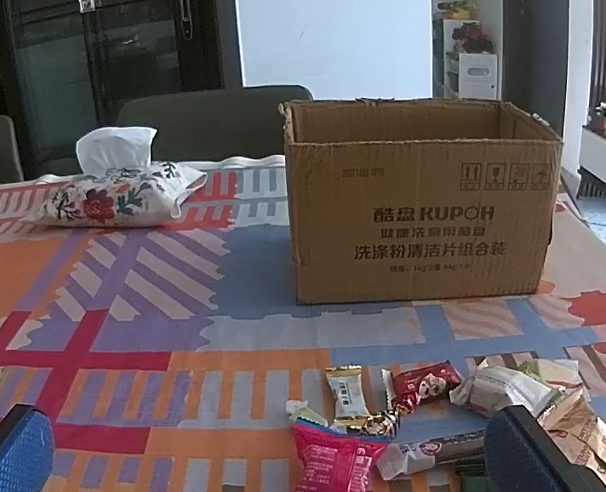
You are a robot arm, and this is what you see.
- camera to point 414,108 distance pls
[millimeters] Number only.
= 521
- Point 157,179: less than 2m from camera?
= yes
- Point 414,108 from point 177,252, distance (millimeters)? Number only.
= 300
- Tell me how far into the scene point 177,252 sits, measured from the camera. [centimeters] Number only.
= 57.2
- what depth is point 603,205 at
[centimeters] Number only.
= 240.5
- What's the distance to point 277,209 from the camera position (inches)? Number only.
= 26.2
